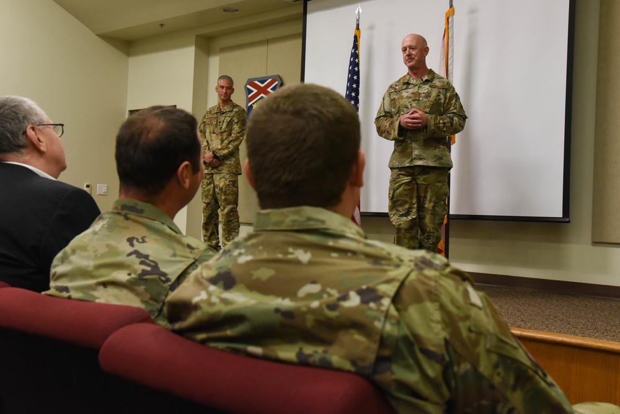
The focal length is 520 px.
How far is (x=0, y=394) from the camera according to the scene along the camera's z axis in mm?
924

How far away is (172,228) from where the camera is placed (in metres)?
1.06

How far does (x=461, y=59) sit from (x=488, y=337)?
3.69 metres

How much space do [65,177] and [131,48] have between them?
1.85 meters

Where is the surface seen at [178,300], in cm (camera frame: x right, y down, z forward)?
(-18, 13, 70)

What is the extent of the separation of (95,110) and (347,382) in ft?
20.9

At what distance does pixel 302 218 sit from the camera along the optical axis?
2.16 ft

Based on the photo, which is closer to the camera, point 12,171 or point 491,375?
point 491,375

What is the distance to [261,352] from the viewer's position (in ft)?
1.99

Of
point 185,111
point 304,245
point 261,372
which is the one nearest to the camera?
point 261,372

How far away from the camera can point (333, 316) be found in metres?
0.58

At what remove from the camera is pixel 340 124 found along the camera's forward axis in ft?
2.23

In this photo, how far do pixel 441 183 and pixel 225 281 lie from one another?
115 inches

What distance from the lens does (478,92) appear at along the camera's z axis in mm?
3838

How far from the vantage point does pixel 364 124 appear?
439 centimetres

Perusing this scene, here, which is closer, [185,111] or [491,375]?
[491,375]

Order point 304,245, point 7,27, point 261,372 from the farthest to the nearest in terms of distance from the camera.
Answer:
point 7,27 → point 304,245 → point 261,372

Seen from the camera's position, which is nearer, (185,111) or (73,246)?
(73,246)

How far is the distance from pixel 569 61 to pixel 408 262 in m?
3.45

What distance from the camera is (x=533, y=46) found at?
142 inches

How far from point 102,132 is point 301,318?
20.6 feet

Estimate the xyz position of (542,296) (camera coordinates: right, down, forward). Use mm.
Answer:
(1539, 594, 3449)

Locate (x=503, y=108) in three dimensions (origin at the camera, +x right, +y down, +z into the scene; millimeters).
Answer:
(1384, -709, 3729)
